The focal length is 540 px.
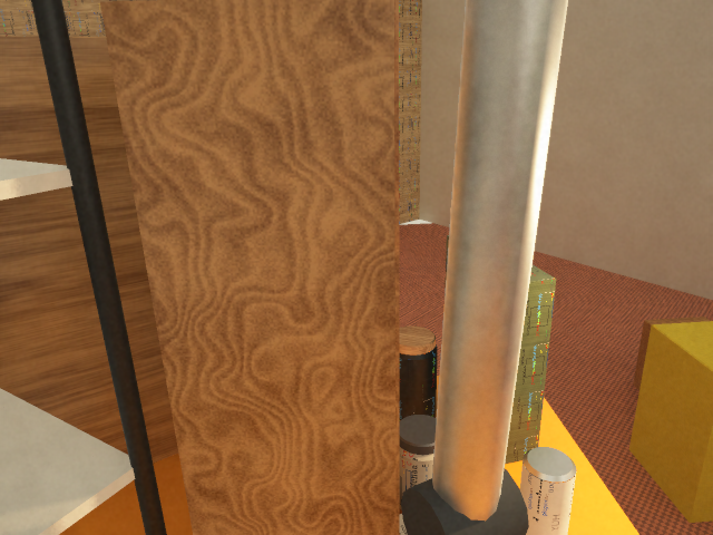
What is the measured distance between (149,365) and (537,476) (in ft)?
1.655

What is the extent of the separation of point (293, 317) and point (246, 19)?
204 millimetres

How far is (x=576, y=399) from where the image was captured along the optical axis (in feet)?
8.153

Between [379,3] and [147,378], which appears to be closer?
[379,3]

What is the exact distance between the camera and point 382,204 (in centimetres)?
37.5

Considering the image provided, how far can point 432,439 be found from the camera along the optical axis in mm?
635

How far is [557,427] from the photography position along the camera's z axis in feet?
2.701

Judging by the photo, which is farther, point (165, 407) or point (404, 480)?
point (165, 407)

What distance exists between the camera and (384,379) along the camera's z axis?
42.4cm

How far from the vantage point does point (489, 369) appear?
36.2 centimetres

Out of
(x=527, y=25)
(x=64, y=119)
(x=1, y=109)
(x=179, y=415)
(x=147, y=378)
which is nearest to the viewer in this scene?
(x=527, y=25)

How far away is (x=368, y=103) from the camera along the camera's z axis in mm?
351

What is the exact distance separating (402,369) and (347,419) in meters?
0.362

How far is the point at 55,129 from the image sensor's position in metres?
0.591

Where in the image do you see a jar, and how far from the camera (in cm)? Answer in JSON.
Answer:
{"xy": [417, 371], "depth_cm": 78.4}

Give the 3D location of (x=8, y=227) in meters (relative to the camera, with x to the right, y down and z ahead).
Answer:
(-0.385, -0.044, 0.593)

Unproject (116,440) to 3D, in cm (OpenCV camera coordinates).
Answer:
(-32.7, 23.6, 73.0)

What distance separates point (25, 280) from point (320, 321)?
16.28 inches
